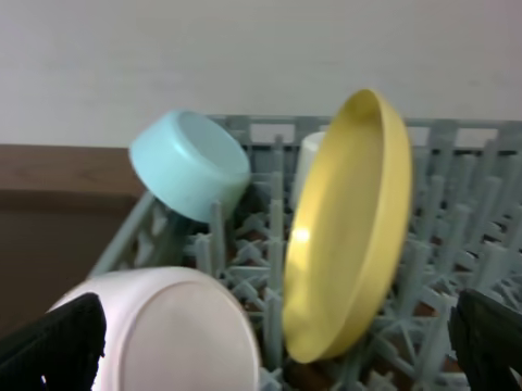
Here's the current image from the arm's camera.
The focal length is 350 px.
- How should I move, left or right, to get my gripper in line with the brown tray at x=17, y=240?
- Left.
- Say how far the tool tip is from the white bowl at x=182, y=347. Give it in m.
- 0.086m.
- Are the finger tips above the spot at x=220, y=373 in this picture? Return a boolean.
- True.
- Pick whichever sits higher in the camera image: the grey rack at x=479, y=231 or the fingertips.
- The grey rack at x=479, y=231.
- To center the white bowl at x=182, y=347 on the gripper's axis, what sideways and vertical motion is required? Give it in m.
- 0.041m to the left, then 0.060m down.
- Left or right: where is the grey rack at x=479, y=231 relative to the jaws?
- Right.
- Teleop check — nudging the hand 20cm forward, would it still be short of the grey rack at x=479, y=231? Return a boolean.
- True
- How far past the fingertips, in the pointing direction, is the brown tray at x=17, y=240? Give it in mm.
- 261mm.
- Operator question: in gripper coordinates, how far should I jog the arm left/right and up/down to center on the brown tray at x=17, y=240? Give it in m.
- 0.287m to the left, then 0.139m down.
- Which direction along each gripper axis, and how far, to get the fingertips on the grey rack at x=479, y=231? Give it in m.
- 0.222m to the right, then 0.123m down, then 0.258m forward.
